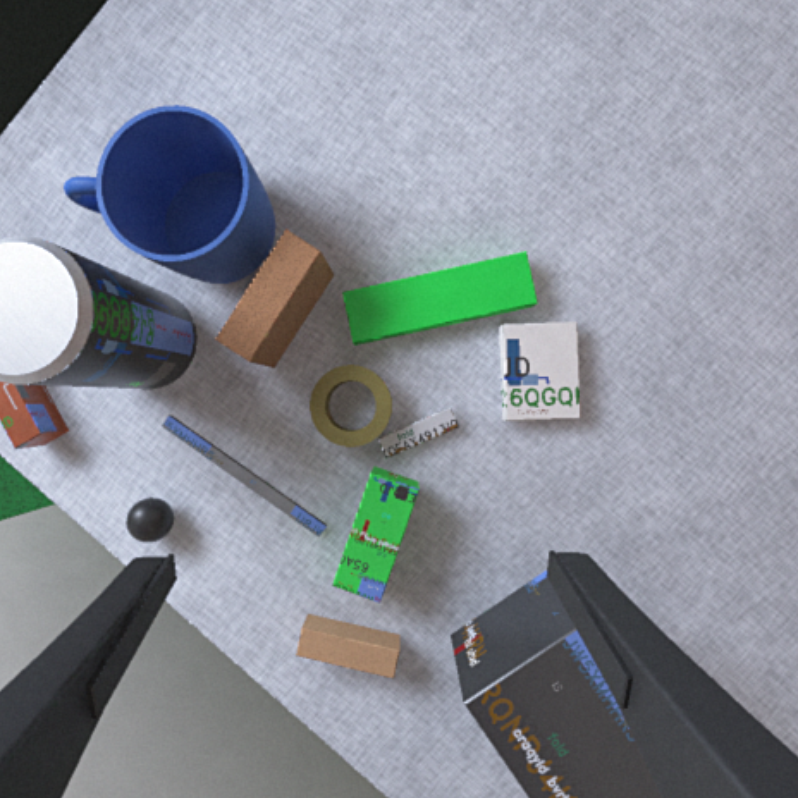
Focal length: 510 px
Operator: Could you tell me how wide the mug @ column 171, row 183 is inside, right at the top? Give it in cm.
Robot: 7.8
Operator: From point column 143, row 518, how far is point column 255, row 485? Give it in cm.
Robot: 6.9
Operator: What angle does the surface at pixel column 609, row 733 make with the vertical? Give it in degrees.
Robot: 90
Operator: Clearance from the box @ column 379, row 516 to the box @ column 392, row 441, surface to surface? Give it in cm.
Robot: 0.8
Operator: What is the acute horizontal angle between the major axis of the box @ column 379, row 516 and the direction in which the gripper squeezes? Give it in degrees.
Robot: 71
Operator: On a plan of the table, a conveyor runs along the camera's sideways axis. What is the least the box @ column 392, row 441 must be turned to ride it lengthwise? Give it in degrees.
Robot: 24
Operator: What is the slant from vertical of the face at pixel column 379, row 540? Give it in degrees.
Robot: 90
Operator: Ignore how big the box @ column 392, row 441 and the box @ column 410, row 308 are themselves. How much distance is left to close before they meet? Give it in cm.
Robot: 5.2
